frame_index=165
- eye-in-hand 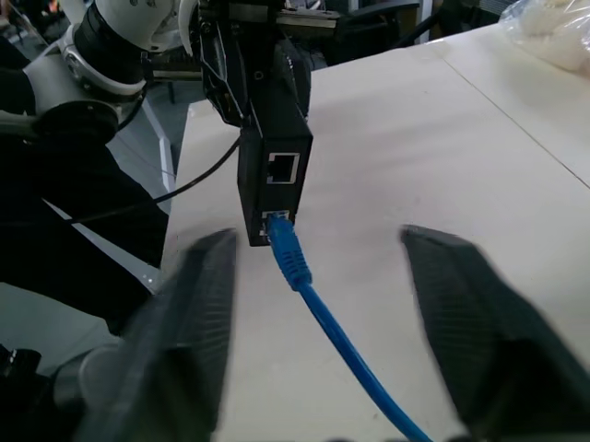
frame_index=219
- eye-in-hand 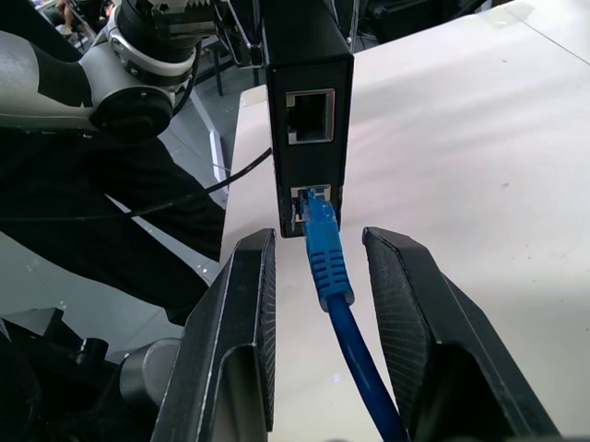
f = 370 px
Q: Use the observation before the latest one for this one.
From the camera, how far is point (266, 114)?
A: 13.9 cm
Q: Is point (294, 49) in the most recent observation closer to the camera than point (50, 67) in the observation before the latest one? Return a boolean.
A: true
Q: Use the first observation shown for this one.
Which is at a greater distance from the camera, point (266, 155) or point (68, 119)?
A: point (68, 119)
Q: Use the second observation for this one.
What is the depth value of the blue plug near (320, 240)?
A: 9.7 cm
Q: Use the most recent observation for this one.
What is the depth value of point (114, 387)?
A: 37.6 cm
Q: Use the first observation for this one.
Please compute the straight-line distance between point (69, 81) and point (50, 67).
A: 1.8 cm
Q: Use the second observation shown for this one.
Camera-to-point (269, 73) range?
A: 8.8 cm
